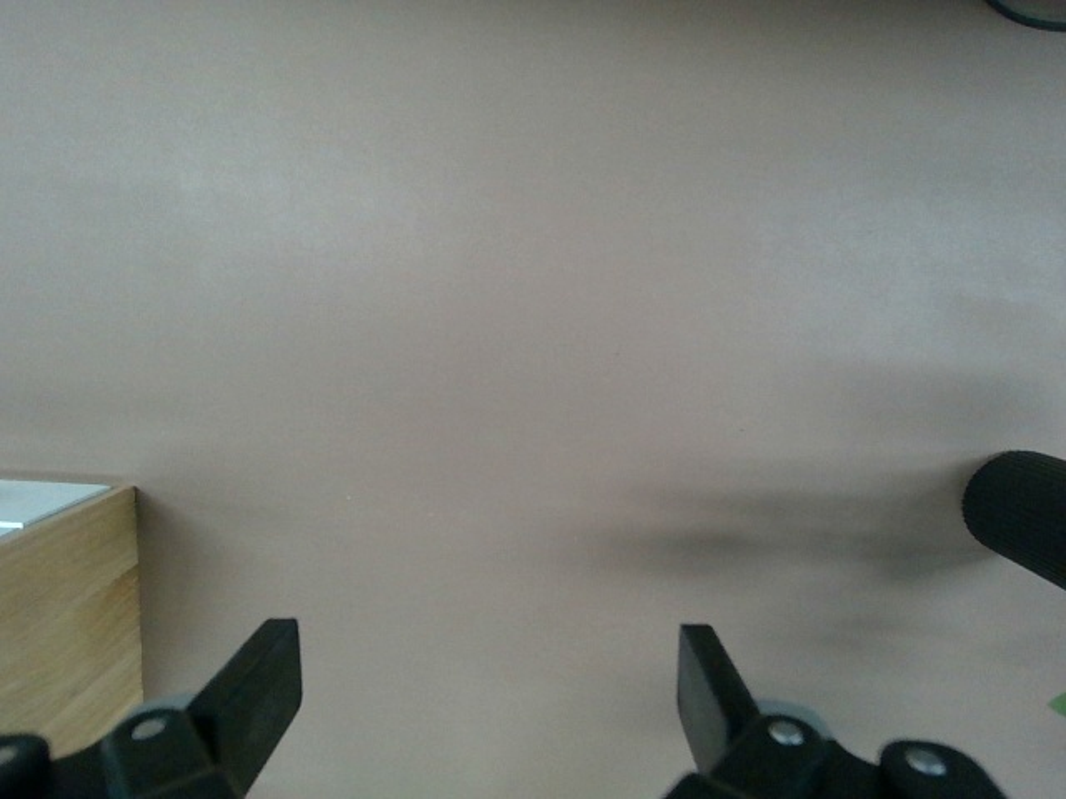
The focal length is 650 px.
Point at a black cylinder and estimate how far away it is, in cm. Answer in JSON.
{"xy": [1020, 515], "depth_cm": 52.0}
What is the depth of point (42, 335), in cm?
56.1
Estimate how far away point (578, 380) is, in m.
0.568
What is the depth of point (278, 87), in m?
0.529
